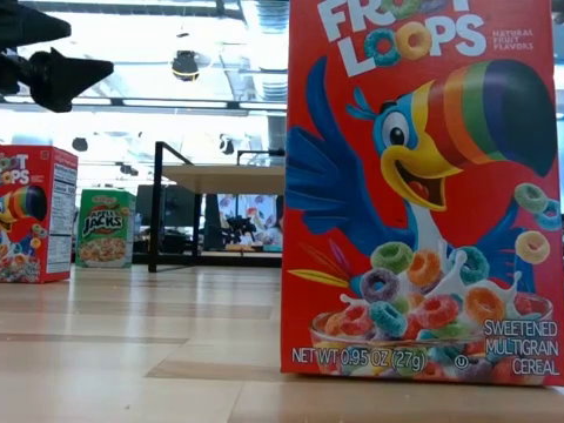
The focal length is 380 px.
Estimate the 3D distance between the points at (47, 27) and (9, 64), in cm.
10.5
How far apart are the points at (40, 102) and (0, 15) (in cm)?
11.9
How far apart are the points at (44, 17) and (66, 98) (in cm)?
11.4
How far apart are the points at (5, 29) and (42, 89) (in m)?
0.107
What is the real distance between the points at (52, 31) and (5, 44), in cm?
3.7
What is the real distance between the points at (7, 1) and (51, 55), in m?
0.058
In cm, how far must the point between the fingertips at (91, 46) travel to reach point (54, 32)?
4.6
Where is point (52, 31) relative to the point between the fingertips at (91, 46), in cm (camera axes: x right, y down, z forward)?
-1.0, 0.7, -4.5
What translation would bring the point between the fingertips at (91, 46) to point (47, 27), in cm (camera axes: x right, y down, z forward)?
-1.3, 0.4, -4.6
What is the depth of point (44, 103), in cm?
42.4
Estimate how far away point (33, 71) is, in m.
0.401
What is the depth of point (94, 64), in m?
0.409
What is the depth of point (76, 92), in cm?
42.2
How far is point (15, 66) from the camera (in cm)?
39.1
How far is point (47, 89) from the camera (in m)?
0.418
